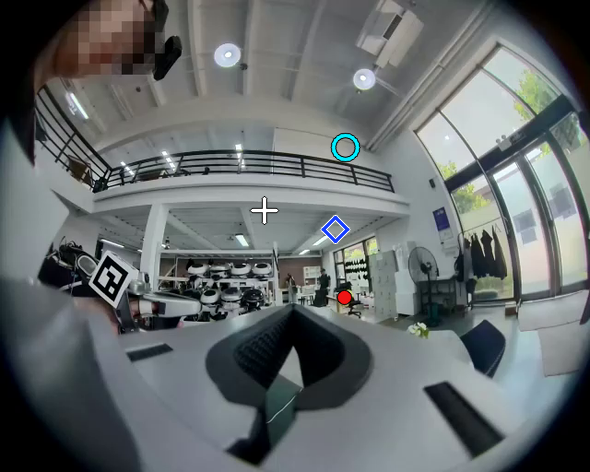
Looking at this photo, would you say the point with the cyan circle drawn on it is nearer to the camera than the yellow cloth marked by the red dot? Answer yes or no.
No
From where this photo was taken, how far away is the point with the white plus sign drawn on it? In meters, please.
3.01
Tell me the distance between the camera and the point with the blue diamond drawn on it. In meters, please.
4.54
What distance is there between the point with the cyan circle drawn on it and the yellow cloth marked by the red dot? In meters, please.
4.30
